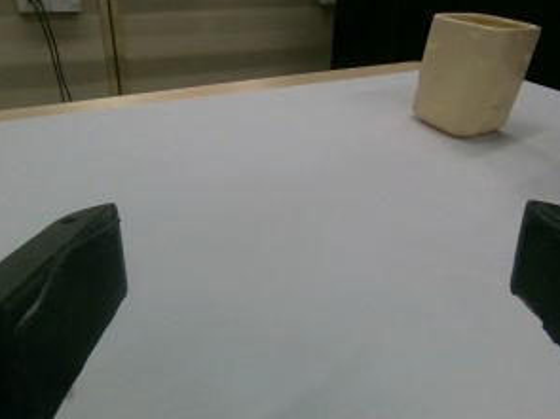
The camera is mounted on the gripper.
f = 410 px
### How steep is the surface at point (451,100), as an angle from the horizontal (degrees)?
87

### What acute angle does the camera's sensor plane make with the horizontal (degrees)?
55

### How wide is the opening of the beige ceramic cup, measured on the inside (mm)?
82

